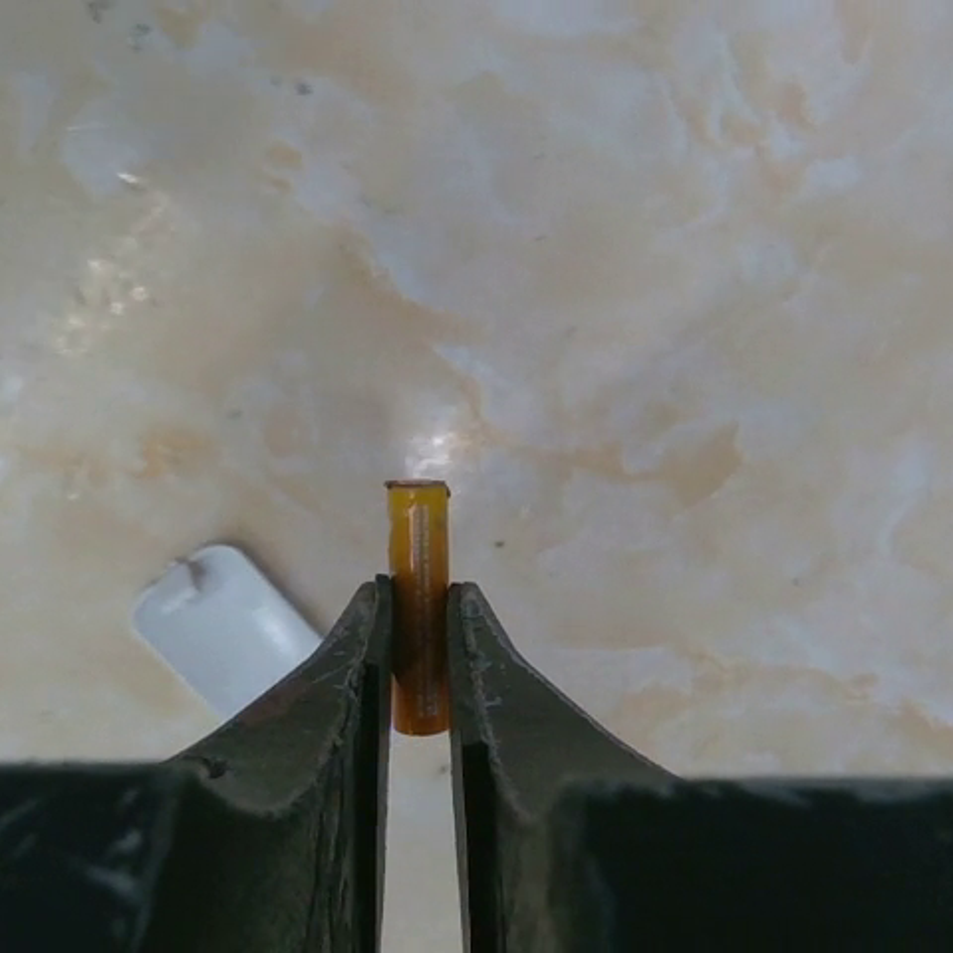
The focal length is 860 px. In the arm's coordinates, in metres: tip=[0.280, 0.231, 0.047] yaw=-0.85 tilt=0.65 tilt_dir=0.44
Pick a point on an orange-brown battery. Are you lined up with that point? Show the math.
Orange-brown battery: at (417, 497)
Spot straight below the gripper: (392, 541)
Gap right in the image ≈ -0.001 m
Gap up in the image ≈ 0.018 m
Image right, in the arm's axes = (cos(yaw), sin(yaw)) = (cos(-0.85), sin(-0.85)) = (0.660, -0.751)
Image up, in the arm's axes = (-sin(yaw), cos(yaw)) = (0.751, 0.660)
Move = gap right · image right + gap up · image up = -0.001 · (0.660, -0.751) + 0.018 · (0.751, 0.660) = (0.013, 0.013) m
Goal = tip + move = (0.280, 0.231) + (0.013, 0.013) = (0.293, 0.244) m
Distance to move = √(0.013² + 0.013²) = 0.018 m
Lined up (within 0.02 m)? 0.018 < 0.02, so yes
